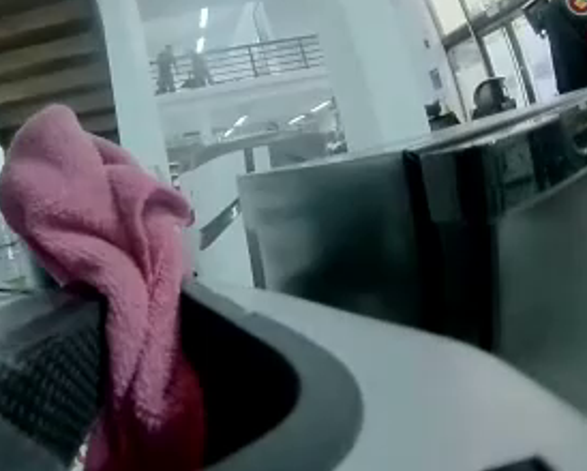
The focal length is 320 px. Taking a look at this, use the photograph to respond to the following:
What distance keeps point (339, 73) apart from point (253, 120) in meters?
5.884

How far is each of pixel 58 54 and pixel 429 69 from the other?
24.371 ft

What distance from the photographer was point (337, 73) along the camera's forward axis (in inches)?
49.13

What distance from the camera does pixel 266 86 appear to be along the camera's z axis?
668.1 cm

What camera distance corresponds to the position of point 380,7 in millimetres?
1082

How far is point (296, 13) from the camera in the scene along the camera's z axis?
20.888ft

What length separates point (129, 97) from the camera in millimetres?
1037

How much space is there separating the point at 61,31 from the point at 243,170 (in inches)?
64.58

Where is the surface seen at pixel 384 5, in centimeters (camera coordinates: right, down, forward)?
(41.2, -80.0, 108.7)

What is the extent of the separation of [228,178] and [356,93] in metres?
0.676

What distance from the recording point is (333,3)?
1071mm

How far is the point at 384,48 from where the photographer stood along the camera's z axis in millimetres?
1102

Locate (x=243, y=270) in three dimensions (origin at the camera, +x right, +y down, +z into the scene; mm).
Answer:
(-218, 163, 1532)

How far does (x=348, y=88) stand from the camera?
1.221 metres

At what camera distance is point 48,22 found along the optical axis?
1.333 m

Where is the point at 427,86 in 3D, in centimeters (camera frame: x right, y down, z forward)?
(309.8, -293.6, 697.2)
